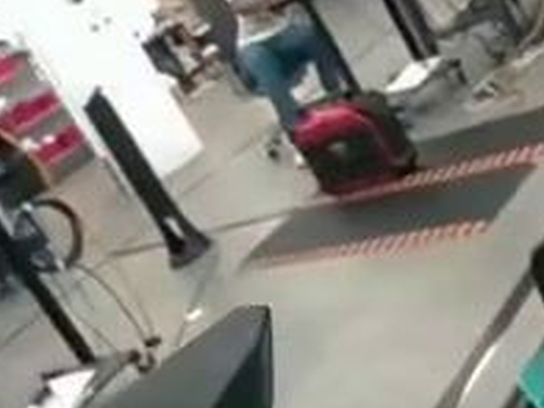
### Give an estimate of the distance between the spot at (534,328) and the spot at (215,31). [feet]
11.2ft.

### Give an estimate of the distance between the spot at (101,331) and the spot at (209,156). [feet]
5.7ft.

### Give an estimate of the distance between the spot at (484,359) and the spot at (212,306). [feet]
5.5ft.

### Checking: how far is the spot at (484,359) from my camera right now, in feet?
7.5ft.

### Which of the spot at (101,331) or the spot at (534,328) is the shorter distance from the camera?
The spot at (534,328).

### What depth does the camera see the spot at (212,306) at, in feet?
12.3ft.

### Let me know the depth of the spot at (95,287). [feet]
14.5ft.

